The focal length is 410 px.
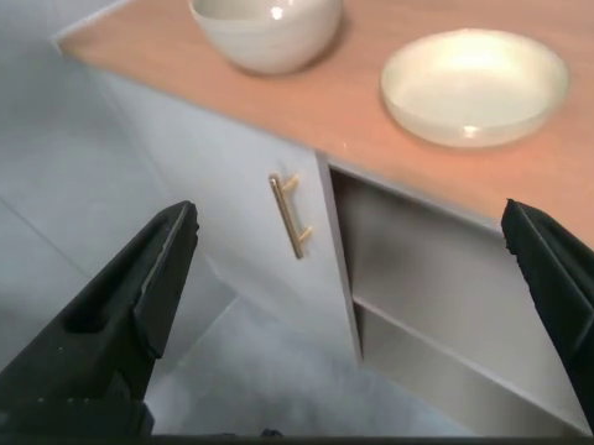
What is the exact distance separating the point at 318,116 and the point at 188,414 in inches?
36.45

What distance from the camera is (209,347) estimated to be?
1106 millimetres

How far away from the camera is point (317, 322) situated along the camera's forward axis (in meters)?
0.805

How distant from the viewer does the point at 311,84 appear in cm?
37.8

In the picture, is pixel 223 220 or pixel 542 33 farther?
pixel 223 220

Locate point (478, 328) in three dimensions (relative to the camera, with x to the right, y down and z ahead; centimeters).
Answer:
(26.1, 15.2, 56.8)

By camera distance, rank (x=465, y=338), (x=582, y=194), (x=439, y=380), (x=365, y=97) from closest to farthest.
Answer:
(x=582, y=194) < (x=365, y=97) < (x=465, y=338) < (x=439, y=380)

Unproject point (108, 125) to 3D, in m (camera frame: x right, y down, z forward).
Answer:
(-0.298, -0.154, 0.661)

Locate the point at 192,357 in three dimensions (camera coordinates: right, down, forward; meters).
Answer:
(-0.277, 0.362, 1.102)

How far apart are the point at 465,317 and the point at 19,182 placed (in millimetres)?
686

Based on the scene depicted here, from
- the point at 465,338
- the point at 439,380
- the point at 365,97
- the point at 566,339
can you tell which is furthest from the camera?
the point at 439,380

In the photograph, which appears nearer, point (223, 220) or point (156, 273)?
point (156, 273)

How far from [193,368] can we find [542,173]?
1.020 meters

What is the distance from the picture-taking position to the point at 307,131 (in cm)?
33.1

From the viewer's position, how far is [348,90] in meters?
0.361

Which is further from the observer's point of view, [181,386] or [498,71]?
[181,386]

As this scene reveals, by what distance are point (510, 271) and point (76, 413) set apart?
0.659 m

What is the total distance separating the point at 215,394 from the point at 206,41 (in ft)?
2.802

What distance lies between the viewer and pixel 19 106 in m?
0.566

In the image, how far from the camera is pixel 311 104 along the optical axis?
356mm

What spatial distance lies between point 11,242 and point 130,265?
68.9cm

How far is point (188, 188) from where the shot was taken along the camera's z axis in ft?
2.238

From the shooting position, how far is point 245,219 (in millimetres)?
613
